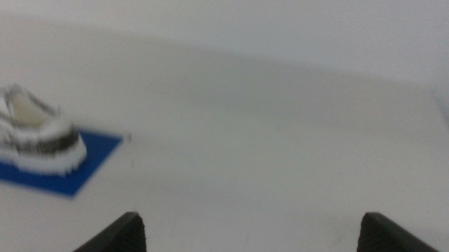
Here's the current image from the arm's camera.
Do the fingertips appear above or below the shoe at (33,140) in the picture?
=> The fingertips appear below the shoe at (33,140) in the picture.
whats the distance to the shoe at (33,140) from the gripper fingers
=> 11.5 inches, roughly.
